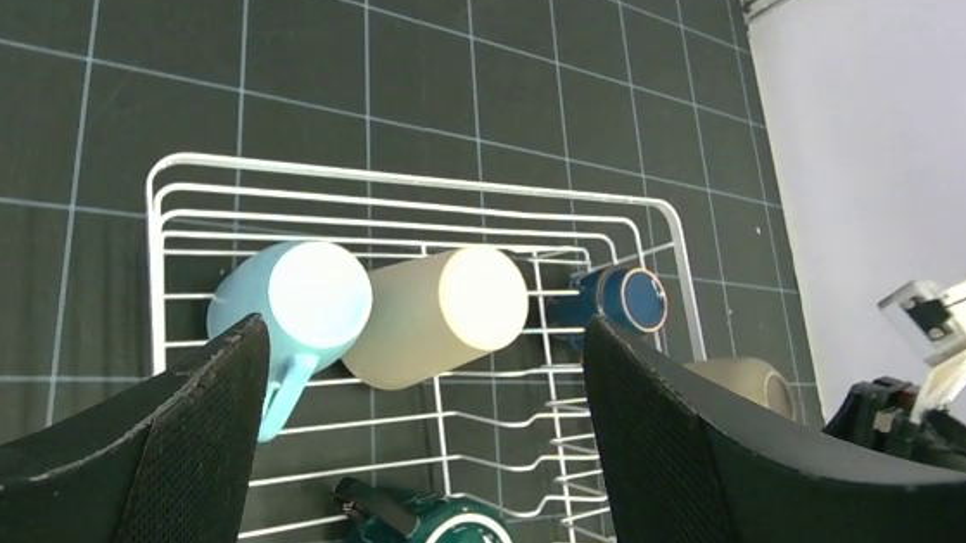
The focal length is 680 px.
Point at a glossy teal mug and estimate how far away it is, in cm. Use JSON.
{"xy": [310, 291], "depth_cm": 35.7}
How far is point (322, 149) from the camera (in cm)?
53.1
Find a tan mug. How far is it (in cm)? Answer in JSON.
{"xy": [448, 308], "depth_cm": 36.8}
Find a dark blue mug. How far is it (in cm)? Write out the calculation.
Pixel: (624, 294)
Endpoints: (548, 299), (666, 299)
Apparent size = 666 - 548 = 118 px
Actual size ≈ 9.3 cm
Depth = focal length * actual size / apparent size = 680 * 9.3 / 118 = 53.6 cm
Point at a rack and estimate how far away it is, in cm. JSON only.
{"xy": [514, 398], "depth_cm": 56.0}
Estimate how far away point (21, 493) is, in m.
0.063
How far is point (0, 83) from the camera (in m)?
0.427
